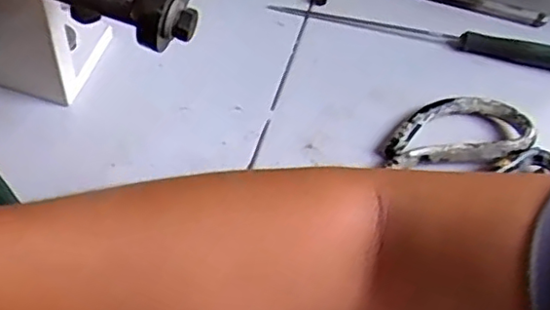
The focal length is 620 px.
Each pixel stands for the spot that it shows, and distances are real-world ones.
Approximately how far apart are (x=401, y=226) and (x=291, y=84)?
19.0 cm

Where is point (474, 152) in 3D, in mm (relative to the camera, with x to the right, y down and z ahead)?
(128, -2, 406)

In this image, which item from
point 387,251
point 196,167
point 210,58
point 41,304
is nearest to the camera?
point 41,304

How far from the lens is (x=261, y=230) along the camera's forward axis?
0.279 meters

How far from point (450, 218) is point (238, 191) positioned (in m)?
0.096

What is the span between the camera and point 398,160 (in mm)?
400

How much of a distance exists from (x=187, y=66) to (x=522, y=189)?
0.248m

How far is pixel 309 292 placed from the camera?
277 millimetres

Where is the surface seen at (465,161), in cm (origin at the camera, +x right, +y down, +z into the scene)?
(12.3, 0.4, 40.8)

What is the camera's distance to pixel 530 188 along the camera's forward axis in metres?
0.277

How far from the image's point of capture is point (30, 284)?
0.813ft

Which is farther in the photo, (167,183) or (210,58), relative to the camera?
(210,58)

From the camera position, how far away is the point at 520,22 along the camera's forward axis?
49.0 centimetres

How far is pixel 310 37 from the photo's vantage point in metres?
0.479

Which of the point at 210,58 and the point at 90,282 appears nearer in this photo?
the point at 90,282

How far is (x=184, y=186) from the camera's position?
296mm

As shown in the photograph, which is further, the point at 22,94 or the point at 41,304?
the point at 22,94

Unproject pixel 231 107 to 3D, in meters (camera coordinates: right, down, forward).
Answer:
(-0.030, -0.033, 0.429)

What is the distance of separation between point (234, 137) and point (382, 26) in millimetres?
153

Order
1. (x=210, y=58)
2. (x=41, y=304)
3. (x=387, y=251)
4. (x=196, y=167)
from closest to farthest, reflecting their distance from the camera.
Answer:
(x=41, y=304)
(x=387, y=251)
(x=196, y=167)
(x=210, y=58)

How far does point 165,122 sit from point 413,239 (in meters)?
0.200

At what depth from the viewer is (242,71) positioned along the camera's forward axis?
0.447 metres

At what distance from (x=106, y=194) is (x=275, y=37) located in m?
0.233
